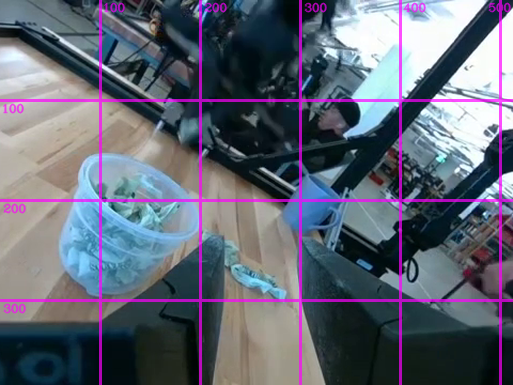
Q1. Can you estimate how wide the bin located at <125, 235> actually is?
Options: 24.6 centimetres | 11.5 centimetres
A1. 11.5 centimetres

